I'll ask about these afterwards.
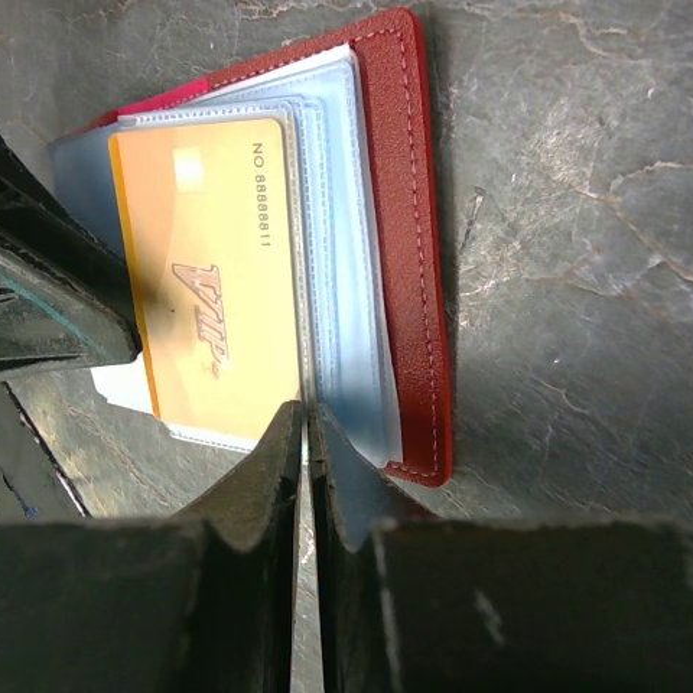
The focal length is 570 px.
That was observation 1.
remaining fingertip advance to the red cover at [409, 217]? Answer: ~0.6 inches
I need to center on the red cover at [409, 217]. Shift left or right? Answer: right
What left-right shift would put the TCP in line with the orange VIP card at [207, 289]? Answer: 1.0 inches left
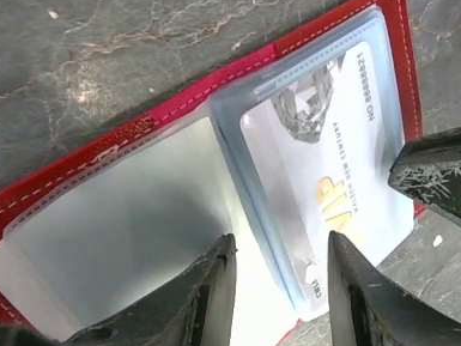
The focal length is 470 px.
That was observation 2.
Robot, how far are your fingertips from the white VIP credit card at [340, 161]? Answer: ~1.5 inches
